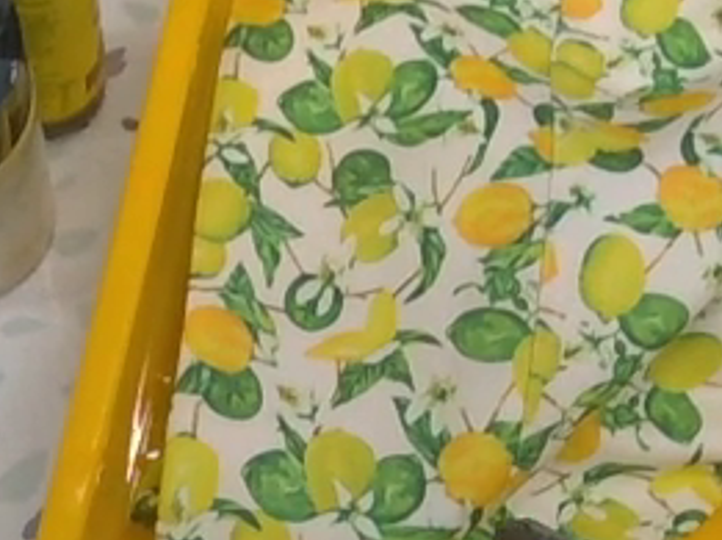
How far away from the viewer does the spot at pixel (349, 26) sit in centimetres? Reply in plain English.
The depth is 38.0 cm.
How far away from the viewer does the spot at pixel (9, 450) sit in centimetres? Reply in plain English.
The depth is 33.5 cm.
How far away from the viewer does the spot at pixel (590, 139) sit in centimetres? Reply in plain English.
The depth is 35.2 cm.
